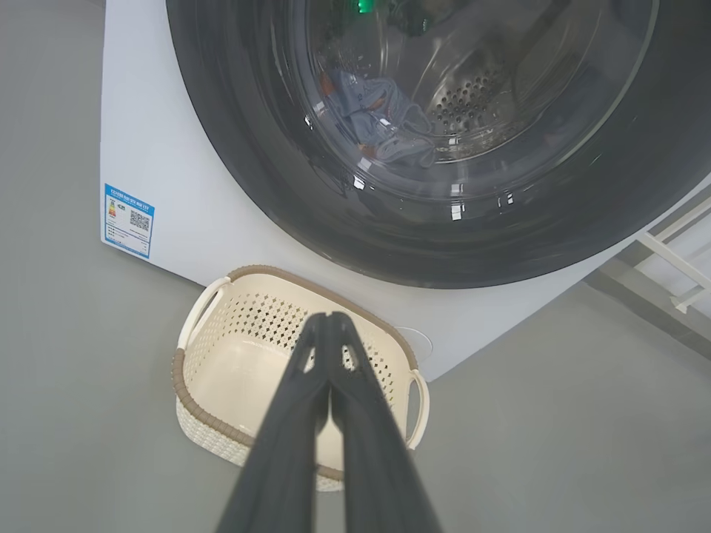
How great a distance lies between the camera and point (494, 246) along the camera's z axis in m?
0.39

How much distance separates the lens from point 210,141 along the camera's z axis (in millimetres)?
349

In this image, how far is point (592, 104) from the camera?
0.31 metres

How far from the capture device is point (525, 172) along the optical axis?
366 mm

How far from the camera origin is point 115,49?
0.33 meters

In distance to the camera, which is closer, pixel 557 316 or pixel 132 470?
pixel 132 470

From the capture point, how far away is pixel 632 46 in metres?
0.28

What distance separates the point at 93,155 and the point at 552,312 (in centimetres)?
115.1

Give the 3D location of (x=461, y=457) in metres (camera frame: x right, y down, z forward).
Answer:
(0.168, 0.304, 0.588)

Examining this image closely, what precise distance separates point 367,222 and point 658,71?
0.27 m

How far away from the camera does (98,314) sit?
0.46 m

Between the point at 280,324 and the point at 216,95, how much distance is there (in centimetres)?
32.8

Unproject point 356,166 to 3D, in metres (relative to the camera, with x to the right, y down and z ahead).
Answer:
(0.001, -0.105, 0.383)

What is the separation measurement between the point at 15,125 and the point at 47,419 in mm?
536

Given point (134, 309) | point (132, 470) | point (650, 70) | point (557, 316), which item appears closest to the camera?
point (650, 70)

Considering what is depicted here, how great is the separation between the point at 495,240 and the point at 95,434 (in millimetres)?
479

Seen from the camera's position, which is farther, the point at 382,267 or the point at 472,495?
the point at 472,495

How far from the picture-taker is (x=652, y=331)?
4.230 ft

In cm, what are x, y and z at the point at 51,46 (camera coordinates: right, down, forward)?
(-69.0, -50.2, 74.9)

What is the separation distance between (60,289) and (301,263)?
322 mm

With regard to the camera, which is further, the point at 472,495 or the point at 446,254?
the point at 472,495

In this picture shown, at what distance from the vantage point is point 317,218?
0.39 m

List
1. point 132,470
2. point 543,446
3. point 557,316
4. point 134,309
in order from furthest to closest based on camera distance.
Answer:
point 557,316 → point 543,446 → point 134,309 → point 132,470
